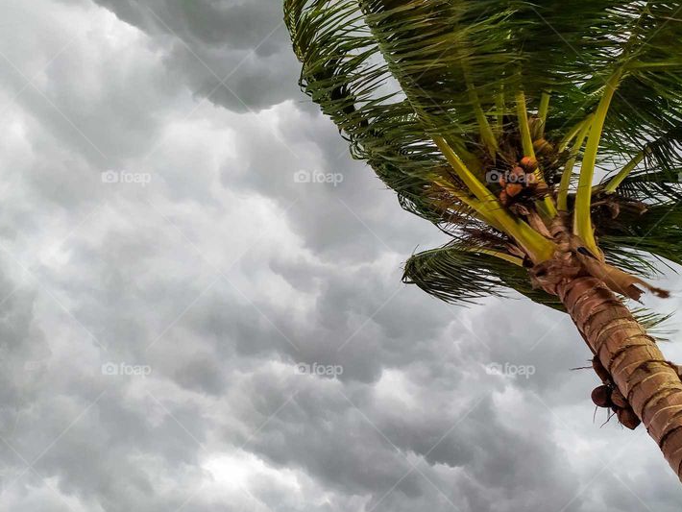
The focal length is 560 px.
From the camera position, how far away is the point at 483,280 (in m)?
7.43

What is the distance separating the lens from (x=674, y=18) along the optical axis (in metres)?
3.52

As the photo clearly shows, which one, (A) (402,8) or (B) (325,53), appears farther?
(B) (325,53)

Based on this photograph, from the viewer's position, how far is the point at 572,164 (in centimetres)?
457

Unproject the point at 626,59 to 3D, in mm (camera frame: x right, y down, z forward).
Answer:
(1931, -1337, 3927)

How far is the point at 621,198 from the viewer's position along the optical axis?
5.71 meters

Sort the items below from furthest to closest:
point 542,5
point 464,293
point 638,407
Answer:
point 464,293 → point 542,5 → point 638,407

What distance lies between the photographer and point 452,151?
461 centimetres

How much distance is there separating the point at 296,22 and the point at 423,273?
13.8 ft

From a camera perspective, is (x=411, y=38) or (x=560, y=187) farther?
(x=560, y=187)

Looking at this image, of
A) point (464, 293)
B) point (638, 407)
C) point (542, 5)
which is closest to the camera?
point (638, 407)

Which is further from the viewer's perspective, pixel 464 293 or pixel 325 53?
pixel 464 293

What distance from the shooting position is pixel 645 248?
6.40m

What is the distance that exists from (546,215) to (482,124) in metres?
0.87

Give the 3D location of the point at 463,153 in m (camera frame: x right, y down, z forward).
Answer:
(1.02, -0.86, 4.78)

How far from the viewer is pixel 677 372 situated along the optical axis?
12.2ft

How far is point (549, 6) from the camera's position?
4217 millimetres

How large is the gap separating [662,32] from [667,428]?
2.40 m

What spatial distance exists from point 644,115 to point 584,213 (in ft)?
4.10

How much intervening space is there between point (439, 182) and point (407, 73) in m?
1.21

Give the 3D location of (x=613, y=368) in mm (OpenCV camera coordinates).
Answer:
(1704, 701, 3704)

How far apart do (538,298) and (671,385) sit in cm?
347

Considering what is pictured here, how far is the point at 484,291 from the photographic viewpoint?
7673 mm
